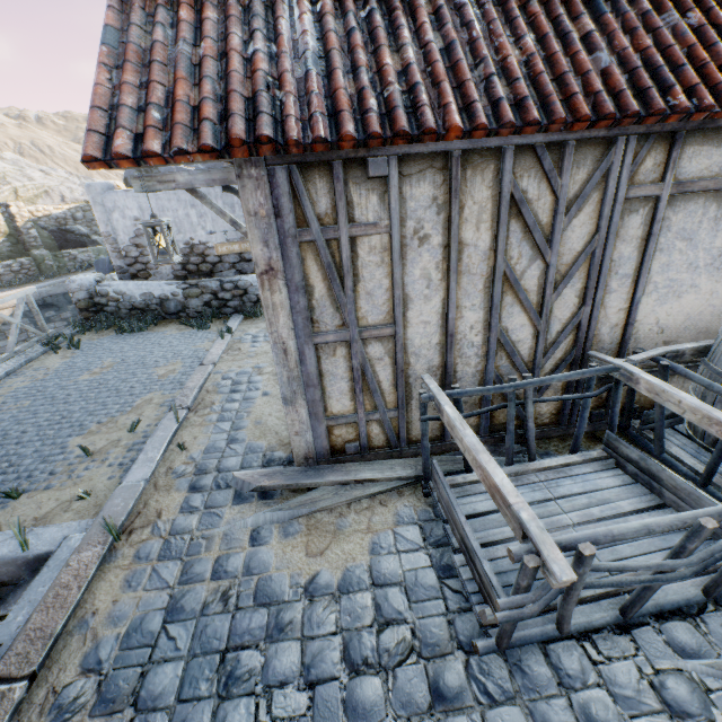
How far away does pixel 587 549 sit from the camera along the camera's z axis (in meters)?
1.70

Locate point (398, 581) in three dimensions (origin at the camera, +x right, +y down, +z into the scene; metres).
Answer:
(0.28, 1.65, 2.70)

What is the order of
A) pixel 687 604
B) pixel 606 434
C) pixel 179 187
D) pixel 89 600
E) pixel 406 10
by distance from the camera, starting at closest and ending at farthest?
pixel 687 604, pixel 89 600, pixel 406 10, pixel 606 434, pixel 179 187

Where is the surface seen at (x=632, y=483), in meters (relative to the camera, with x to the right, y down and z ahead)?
(2.40, 1.08, 3.20)

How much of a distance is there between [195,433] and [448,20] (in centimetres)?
490

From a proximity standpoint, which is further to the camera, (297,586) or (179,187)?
(179,187)

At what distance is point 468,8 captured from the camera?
2900 millimetres

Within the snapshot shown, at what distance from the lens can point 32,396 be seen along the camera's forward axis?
5926 mm

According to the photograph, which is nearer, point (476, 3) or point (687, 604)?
point (687, 604)

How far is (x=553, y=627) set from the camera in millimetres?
2223

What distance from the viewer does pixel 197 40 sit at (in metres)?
2.79

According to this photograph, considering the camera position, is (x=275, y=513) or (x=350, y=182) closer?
(x=350, y=182)

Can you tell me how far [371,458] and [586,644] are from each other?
2160mm

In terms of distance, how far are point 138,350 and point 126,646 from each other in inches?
244

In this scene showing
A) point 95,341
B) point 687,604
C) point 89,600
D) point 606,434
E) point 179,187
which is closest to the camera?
point 687,604

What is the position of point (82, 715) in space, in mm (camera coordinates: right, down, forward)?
(-1641, 2094, 2131)

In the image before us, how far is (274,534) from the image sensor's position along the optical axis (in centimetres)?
316

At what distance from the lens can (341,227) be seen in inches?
111

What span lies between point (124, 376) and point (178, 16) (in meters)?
5.35

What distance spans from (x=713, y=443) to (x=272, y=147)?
15.1 ft

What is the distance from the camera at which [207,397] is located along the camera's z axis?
17.8 ft

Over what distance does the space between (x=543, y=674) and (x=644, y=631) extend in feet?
2.46

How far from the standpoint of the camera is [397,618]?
2.47 m
